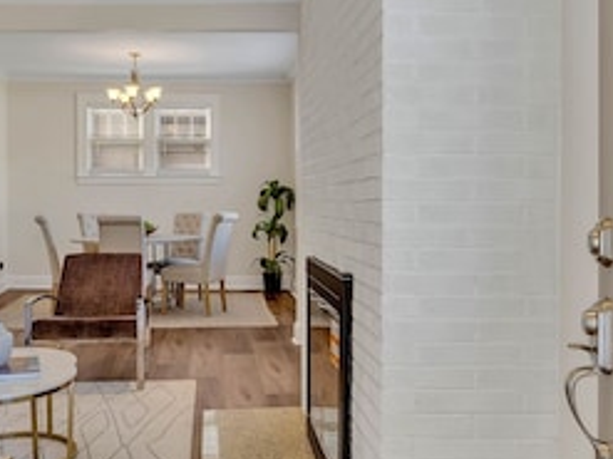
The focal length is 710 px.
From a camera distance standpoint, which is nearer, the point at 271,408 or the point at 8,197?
the point at 271,408

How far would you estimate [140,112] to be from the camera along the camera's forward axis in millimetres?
7157

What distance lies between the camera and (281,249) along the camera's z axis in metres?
8.38

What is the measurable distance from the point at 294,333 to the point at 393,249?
3797 mm

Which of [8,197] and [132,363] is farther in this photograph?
[8,197]

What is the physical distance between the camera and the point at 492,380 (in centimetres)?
217

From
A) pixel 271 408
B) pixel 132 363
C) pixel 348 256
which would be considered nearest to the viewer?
pixel 348 256

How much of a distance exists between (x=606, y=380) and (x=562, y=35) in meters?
1.42

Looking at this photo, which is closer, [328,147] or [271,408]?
[328,147]

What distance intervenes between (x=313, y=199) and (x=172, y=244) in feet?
15.4

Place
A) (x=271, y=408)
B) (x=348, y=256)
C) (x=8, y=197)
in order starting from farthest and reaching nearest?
(x=8, y=197), (x=271, y=408), (x=348, y=256)

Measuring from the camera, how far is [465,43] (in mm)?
2116

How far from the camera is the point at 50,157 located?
8.27m

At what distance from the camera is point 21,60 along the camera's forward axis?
7264mm

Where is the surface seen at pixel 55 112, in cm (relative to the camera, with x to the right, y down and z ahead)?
(-306, -142, 827)

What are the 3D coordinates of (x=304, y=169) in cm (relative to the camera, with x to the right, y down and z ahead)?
(-3, -34, 396)

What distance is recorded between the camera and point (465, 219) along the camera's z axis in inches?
84.5

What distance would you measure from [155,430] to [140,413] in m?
0.30

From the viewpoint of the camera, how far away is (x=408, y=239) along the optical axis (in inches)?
83.7

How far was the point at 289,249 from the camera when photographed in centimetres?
835

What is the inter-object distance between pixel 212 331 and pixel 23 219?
353 centimetres

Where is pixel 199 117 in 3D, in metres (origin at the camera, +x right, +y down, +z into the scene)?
(-1.32, -1.36, 8.42)

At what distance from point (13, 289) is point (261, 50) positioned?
4131mm
